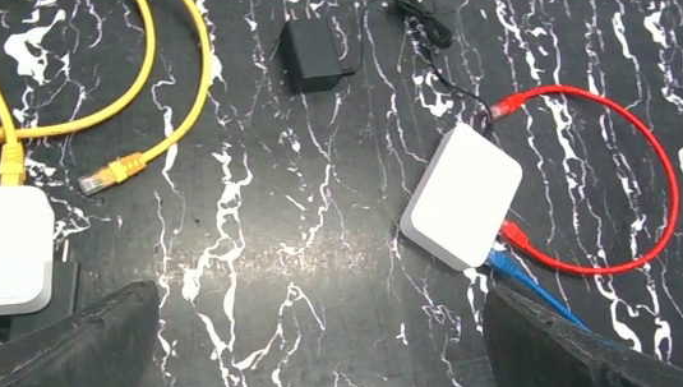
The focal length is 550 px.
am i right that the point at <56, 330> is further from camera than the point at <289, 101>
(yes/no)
No
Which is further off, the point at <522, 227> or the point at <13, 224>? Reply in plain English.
the point at <522, 227>
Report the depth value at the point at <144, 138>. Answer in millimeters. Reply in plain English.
The camera is 387 millimetres from the point at <144, 138>.
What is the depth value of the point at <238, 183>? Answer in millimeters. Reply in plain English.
That's 401 millimetres.
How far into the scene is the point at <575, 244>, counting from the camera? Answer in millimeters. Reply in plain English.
About 491 millimetres.
